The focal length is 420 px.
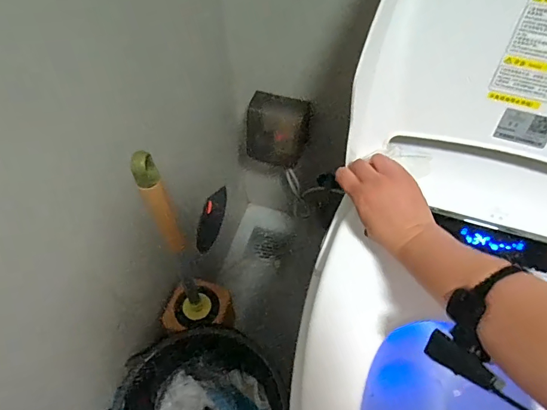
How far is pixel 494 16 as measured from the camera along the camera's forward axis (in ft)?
1.471

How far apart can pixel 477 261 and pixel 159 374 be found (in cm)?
52.5

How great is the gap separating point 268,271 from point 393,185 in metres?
0.637

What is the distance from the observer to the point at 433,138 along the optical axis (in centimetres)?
54.6

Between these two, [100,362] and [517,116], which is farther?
[100,362]

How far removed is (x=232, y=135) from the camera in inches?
33.17

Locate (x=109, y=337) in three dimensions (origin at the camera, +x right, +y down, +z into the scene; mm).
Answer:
(-247, 200, 632)

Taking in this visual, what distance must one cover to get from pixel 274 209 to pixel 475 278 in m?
0.760

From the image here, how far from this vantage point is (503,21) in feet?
1.468

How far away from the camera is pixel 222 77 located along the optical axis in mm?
769

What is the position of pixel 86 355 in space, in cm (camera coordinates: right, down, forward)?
(-26.5, 21.2, 59.5)

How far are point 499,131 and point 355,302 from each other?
280 mm

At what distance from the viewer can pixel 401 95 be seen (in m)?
0.534

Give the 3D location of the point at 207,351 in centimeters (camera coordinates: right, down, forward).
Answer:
(-11.6, 25.7, 74.0)

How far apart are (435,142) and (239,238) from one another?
0.636 metres

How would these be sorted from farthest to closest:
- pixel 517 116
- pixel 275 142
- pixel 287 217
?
1. pixel 287 217
2. pixel 275 142
3. pixel 517 116

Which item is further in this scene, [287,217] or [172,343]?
[287,217]

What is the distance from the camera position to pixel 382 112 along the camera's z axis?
55.1 cm

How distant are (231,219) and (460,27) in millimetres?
648

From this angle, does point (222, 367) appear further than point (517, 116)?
Yes

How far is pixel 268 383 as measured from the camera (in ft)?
2.512

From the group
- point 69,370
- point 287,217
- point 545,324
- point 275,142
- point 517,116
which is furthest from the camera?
point 287,217

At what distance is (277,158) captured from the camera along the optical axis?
818 mm
